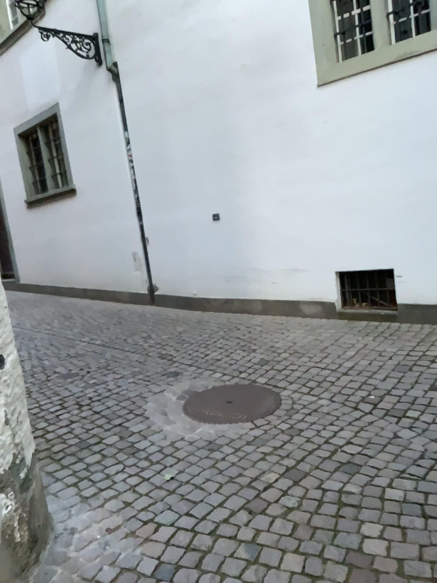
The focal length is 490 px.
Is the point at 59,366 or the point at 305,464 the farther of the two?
the point at 59,366

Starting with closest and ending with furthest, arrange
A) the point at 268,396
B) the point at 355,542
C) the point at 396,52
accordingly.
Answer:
the point at 355,542 < the point at 268,396 < the point at 396,52

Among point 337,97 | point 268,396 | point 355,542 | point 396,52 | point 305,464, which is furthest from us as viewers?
point 337,97

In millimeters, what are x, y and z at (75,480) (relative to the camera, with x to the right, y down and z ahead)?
(-772, 1060, 2639)

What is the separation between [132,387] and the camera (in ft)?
13.2

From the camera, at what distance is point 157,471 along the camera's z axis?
8.74 ft

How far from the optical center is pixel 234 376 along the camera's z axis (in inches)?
161

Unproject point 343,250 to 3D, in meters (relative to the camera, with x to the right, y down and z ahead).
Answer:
(1.29, -0.35, 4.96)

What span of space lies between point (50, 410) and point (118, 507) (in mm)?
1492

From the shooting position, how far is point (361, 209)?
15.6ft

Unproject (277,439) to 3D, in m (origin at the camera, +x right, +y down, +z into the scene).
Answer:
(0.36, 0.92, 2.91)

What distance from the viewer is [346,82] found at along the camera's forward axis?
15.1 feet

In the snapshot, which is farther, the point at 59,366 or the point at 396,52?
the point at 59,366

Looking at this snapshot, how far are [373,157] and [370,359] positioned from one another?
1.92 meters

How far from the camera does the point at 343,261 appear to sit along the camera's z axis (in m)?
4.99

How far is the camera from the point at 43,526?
6.80 ft

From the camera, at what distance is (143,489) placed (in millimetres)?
2498

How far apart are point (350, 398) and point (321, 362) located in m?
0.76

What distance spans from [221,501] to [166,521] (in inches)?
10.9

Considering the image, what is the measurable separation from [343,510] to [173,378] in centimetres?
221

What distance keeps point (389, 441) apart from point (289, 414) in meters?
0.72

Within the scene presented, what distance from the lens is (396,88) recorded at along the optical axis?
4.33m

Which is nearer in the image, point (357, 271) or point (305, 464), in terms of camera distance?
point (305, 464)
